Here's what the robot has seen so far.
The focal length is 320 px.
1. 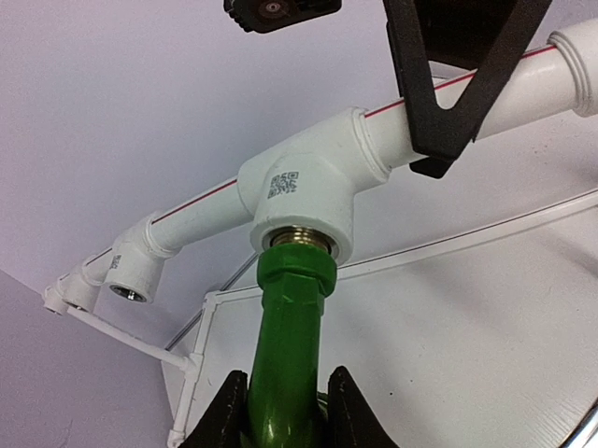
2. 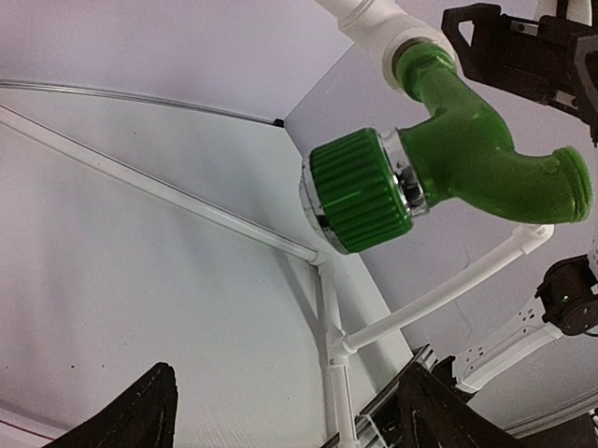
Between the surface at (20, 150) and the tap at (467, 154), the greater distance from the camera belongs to the surface at (20, 150).
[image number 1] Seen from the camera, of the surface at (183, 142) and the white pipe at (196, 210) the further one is the surface at (183, 142).
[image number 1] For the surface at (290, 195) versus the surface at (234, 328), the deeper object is the surface at (234, 328).
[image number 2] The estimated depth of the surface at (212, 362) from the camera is 378 millimetres.
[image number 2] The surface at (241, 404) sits 364 millimetres from the camera.
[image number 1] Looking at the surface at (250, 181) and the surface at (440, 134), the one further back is the surface at (250, 181).
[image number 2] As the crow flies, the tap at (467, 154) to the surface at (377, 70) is 766 millimetres.
